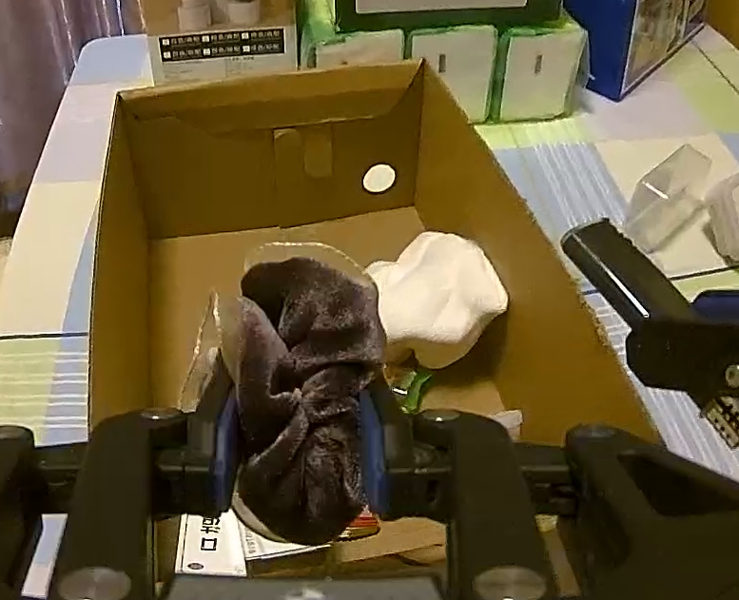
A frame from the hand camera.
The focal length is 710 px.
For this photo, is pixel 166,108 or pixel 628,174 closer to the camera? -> Pixel 166,108.
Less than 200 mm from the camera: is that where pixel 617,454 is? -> Yes.
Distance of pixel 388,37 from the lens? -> 566 mm.
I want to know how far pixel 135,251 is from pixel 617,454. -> 399 mm.
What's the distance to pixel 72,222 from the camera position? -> 534 mm.
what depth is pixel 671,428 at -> 415 mm.
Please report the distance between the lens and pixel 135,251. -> 442 mm.
